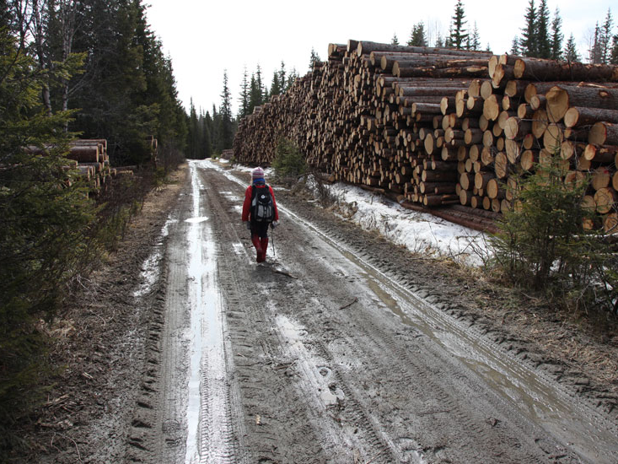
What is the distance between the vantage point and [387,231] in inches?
348

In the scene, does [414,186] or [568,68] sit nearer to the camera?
[568,68]

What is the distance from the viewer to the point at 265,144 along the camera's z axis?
28904mm

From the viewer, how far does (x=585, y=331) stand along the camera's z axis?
4133 mm

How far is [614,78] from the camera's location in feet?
24.6

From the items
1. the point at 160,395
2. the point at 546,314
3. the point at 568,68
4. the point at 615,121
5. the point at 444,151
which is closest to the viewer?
the point at 160,395

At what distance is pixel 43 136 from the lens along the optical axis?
3.51 m

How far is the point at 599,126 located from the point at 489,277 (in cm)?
254

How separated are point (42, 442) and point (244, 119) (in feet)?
126

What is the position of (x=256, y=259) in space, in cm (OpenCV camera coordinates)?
(-90, 48, 704)

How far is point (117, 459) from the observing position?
2699 millimetres

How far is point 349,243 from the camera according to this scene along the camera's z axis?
8.09m

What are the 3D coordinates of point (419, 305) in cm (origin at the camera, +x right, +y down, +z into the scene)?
(141, 94, 509)

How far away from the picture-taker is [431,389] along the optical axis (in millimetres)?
3390

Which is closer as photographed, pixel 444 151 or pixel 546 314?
pixel 546 314

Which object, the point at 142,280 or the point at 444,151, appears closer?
the point at 142,280

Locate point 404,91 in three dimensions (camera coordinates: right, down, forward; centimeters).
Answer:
(229, -337, 958)

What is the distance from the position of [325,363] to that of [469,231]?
202 inches

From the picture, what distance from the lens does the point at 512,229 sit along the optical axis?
519 centimetres

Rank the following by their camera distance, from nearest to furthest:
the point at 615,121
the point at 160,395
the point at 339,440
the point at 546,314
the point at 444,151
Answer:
the point at 339,440, the point at 160,395, the point at 546,314, the point at 615,121, the point at 444,151

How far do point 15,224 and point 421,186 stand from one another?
307 inches

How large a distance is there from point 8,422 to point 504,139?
756 cm

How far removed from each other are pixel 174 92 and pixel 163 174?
38.1m
